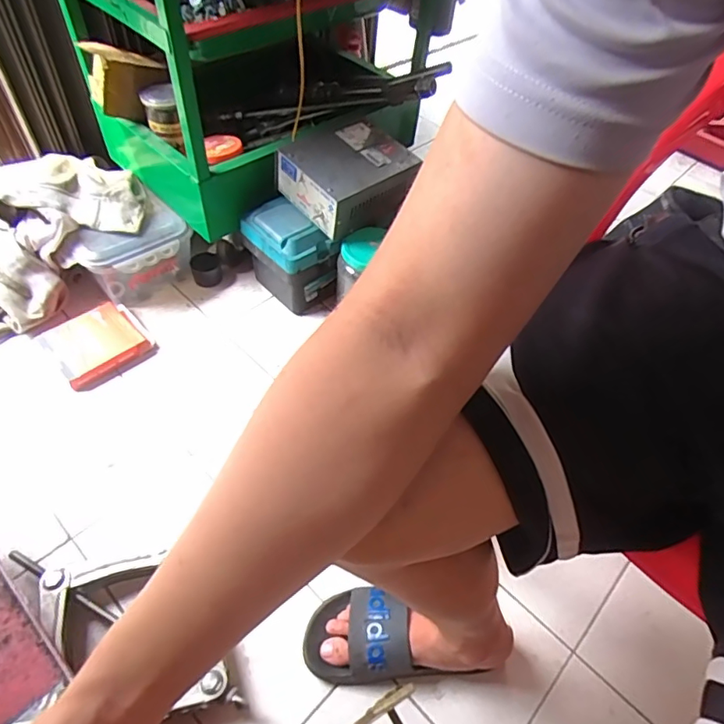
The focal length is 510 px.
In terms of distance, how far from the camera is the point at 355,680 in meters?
0.636

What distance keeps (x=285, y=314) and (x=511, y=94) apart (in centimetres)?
85.9

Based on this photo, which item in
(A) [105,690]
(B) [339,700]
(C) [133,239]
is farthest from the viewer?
(C) [133,239]

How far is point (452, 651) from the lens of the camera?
58.3 cm

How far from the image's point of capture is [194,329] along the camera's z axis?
96.8 centimetres

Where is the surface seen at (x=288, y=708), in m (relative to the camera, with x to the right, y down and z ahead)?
(-0.090, 0.424, 0.624)

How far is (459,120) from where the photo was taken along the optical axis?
0.202 meters

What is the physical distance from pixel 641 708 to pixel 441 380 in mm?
688

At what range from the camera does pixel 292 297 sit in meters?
0.969

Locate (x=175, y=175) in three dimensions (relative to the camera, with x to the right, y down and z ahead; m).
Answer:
(-0.368, -0.368, 1.005)

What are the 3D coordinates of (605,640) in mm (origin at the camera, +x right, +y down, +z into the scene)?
(337, 385, 705)

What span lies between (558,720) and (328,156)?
2.943ft

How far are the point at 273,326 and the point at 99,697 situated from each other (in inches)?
30.59

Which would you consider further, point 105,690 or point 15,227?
point 15,227

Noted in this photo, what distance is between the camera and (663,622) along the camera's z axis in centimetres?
72.4

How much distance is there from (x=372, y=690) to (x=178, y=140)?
3.110 feet

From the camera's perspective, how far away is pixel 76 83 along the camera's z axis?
1.015 m

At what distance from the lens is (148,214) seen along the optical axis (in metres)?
0.949

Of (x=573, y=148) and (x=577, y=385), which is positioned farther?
(x=577, y=385)

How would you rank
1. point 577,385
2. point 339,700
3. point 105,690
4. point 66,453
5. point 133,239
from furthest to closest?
point 133,239
point 66,453
point 339,700
point 577,385
point 105,690

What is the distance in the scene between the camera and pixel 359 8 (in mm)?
940

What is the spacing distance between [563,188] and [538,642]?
2.297 ft

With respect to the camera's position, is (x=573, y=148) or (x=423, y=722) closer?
(x=573, y=148)
